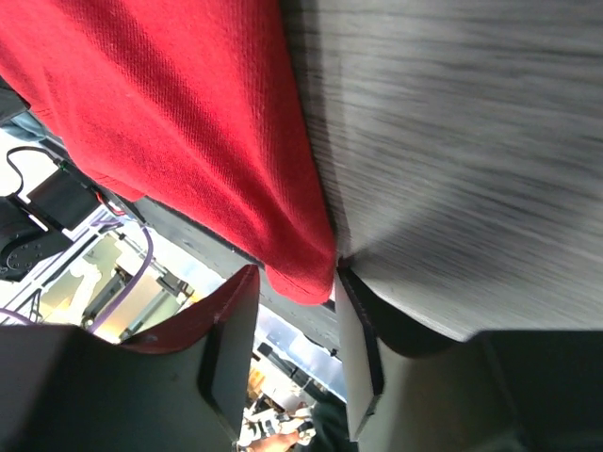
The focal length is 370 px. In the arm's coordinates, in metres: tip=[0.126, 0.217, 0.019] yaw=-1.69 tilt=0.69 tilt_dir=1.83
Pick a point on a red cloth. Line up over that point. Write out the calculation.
Red cloth: at (168, 96)
Spot straight below the gripper: (296, 270)
Gap right in the image ≈ -0.042 m
Gap up in the image ≈ 0.068 m
Image right, in the arm's axes = (cos(yaw), sin(yaw)) = (cos(-1.69), sin(-1.69)) = (-0.119, -0.993)
Image up, in the arm's axes = (-sin(yaw), cos(yaw)) = (0.993, -0.119)
Move = gap right × image right + gap up × image up = -0.042 × (-0.119, -0.993) + 0.068 × (0.993, -0.119) = (0.073, 0.034) m
Target = tip + move = (0.126, 0.217) + (0.073, 0.034) = (0.199, 0.251) m
Distance to move = √(0.073² + 0.034²) = 0.081 m
Lined up before the move (within 0.02 m)? 0.081 ≥ 0.02, so no
